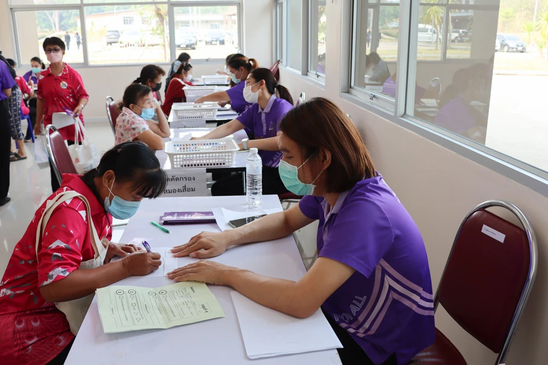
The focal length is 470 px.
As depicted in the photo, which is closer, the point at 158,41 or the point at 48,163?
the point at 48,163

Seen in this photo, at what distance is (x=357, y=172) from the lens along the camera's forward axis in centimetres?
133

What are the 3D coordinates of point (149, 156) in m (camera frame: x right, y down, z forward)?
(-0.40, -0.08, 1.49)

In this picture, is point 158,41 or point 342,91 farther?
point 158,41

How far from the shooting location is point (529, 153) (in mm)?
1607

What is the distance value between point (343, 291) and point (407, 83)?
1619 mm

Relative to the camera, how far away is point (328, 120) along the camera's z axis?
4.35ft

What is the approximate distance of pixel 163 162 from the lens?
110 inches

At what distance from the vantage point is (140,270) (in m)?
1.41

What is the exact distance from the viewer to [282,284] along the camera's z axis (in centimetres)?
125

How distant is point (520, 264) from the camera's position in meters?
1.30

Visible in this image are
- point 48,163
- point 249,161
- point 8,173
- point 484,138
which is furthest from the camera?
point 8,173

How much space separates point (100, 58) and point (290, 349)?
871cm

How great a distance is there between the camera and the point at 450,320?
196 cm

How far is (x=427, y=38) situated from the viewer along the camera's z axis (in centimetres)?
248

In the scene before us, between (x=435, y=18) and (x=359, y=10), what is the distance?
4.31 ft

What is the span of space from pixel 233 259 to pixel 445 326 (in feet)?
3.42

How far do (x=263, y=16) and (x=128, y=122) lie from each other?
19.7ft

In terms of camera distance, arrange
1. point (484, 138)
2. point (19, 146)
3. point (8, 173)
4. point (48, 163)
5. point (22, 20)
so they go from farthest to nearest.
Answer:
point (22, 20) > point (19, 146) > point (8, 173) > point (48, 163) > point (484, 138)

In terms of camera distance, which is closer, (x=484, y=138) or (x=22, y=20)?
(x=484, y=138)

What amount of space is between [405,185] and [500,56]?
0.82 metres

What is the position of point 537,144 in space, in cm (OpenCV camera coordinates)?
(88, -13, 158)

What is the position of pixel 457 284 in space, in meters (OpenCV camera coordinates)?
(0.59, 0.33, 1.53)
